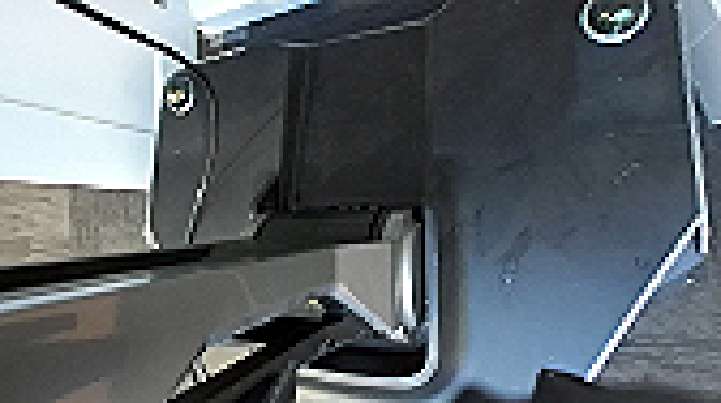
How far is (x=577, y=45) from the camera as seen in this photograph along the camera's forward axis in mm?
366

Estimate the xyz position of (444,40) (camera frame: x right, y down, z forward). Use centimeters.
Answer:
(10.6, -18.5, 42.2)

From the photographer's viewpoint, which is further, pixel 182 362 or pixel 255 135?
pixel 255 135

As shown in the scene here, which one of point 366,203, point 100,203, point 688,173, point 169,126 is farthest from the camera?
point 100,203

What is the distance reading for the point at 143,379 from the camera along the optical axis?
0.115 meters

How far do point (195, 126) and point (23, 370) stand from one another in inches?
19.70

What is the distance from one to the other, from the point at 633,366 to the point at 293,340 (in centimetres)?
57.5

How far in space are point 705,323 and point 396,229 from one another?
516 millimetres

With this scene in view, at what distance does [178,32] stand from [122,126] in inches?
9.10

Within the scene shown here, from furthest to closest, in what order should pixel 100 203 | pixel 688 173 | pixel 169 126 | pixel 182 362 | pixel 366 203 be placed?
pixel 100 203 → pixel 169 126 → pixel 366 203 → pixel 688 173 → pixel 182 362

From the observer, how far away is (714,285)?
20.40 inches

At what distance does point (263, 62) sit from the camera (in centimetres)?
51.6

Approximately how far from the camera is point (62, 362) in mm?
96

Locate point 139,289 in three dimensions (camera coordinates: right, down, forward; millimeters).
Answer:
(-66, 27, 117)

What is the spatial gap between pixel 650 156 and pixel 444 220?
189mm

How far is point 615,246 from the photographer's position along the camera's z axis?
0.333m

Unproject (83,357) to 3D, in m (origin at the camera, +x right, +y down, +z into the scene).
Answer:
(-0.072, 0.041, 0.101)

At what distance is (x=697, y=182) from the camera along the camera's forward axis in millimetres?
317

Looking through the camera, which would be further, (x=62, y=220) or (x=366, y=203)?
(x=62, y=220)

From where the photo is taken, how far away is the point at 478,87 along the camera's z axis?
1.310 feet

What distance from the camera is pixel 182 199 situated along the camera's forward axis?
1.749 feet

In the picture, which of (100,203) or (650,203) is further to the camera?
(100,203)

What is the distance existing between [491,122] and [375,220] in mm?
166
